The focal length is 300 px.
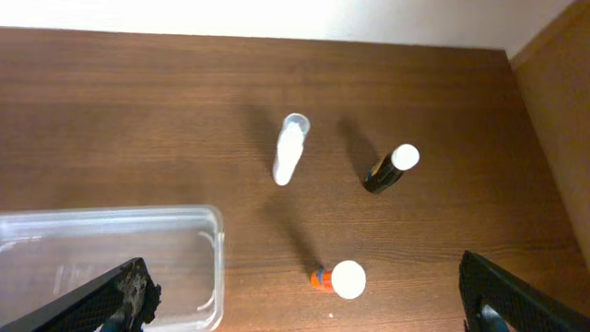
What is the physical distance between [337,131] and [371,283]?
0.24 m

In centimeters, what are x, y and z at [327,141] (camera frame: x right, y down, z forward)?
(5.9, -3.9, 50.0)

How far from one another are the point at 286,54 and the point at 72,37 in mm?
371

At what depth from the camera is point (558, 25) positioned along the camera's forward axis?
54.9cm

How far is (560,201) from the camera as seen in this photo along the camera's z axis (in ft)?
1.70

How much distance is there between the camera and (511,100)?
1.933 feet

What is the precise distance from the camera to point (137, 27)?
52.1 centimetres

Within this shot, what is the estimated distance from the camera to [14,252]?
0.38m

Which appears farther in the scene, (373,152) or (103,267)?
(373,152)

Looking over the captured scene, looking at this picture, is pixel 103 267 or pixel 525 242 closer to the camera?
pixel 103 267

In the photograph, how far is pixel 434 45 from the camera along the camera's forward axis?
0.62 m

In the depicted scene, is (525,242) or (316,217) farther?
(525,242)

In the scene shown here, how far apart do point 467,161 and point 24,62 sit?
763mm

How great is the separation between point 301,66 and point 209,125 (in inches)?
7.98

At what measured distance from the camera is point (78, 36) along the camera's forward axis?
513mm

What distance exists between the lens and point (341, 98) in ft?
1.76

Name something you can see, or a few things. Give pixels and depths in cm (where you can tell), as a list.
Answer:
- white cap (341, 278): 29.5 cm
- clear spray bottle (290, 149)
- black bottle (392, 168): 40.1 cm

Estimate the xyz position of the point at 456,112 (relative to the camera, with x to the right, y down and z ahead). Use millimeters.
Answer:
(309, -100, 559)
